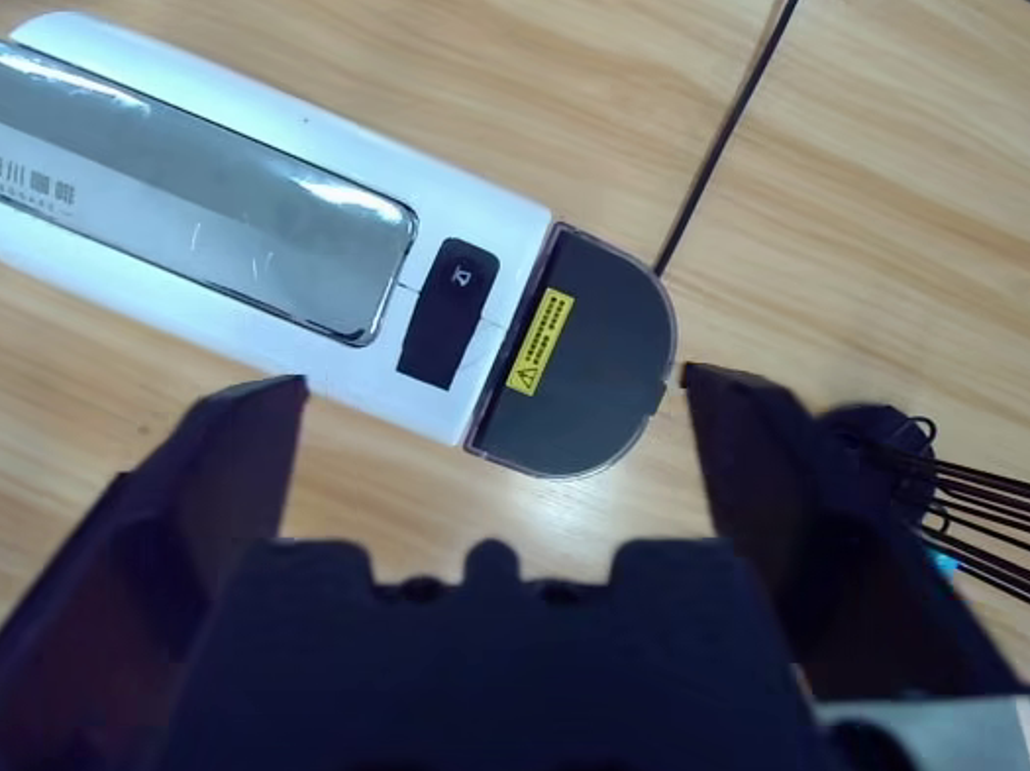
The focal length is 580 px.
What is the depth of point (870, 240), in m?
0.406
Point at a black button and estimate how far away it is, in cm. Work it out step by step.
Position in the image: (454, 293)
Edge pixels: (420, 380), (474, 245)
Size in the image = √((474 - 420)² + (380 - 245)²) = 145 px
Real size ≈ 4.8 cm
Distance = focal length · real size / size in the image = 580 · 4.8 / 145 = 19.2 cm
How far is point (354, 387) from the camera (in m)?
0.205
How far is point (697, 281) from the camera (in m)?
0.408
